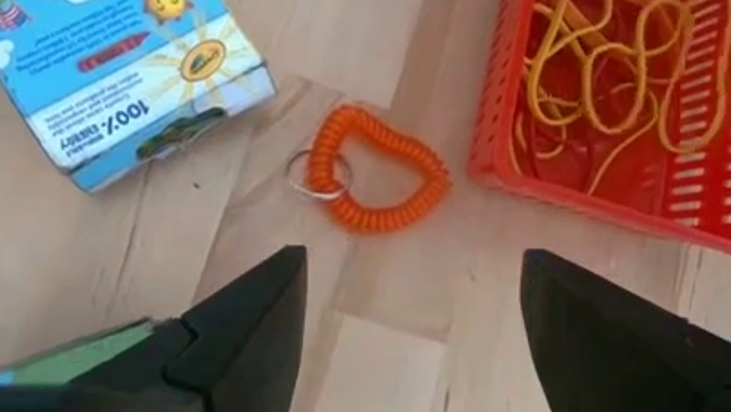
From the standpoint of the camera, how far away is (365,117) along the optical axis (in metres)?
0.220

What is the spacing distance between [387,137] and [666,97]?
127 millimetres

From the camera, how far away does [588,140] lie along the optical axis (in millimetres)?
245

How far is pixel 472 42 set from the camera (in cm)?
24.4

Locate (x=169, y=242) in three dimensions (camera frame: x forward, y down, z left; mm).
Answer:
(206, 12, 68)

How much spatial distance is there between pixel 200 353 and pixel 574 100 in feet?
0.713

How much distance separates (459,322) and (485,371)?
20mm

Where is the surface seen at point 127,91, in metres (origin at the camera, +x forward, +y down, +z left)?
(0.183, -0.036, 0.074)

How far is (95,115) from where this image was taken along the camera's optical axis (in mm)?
180

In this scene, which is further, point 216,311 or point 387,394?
point 387,394

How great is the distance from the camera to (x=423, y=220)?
0.748 feet

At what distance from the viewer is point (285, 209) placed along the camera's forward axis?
21.6 centimetres

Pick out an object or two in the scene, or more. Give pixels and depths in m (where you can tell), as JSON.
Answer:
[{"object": "orange coil band", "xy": [372, 175]}, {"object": "green-blue packet", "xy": [84, 11], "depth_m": 0.183}]

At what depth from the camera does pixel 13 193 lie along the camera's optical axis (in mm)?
197

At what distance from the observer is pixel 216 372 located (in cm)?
6.3

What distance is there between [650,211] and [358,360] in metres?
0.138

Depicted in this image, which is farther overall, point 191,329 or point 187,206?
point 187,206

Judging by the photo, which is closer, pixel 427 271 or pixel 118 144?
pixel 118 144
